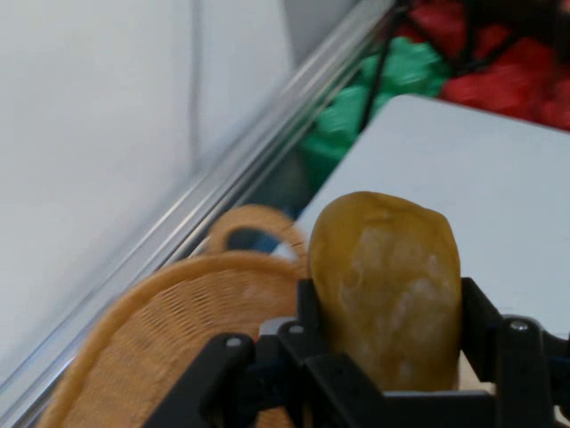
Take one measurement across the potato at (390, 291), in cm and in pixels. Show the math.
Physical size ≈ 4.2 cm
Endpoints: (316, 291), (460, 291)
Apparent size = 460 - 316 = 144 px
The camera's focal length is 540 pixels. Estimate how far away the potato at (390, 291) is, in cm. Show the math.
Distance from the camera = focal length × physical size / apparent size = 540 × 4.2 / 144 = 15.8 cm
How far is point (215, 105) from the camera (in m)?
0.786
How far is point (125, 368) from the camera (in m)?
0.534
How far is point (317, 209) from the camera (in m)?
0.731
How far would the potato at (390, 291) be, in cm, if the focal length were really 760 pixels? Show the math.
Distance from the camera = focal length × physical size / apparent size = 760 × 4.2 / 144 = 22.2 cm
